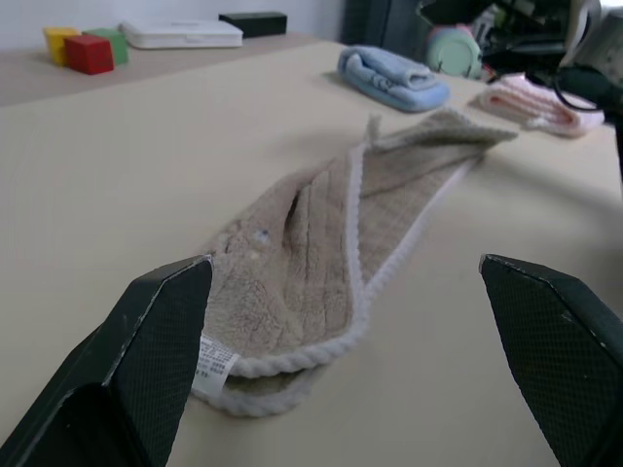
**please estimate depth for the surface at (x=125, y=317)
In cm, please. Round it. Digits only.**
7

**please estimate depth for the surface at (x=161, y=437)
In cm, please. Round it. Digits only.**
7

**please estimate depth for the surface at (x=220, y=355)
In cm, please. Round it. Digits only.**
17

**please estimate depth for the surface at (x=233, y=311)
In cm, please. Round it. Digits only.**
20

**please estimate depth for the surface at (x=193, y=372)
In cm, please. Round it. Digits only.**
9

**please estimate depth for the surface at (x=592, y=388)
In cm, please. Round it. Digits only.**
6

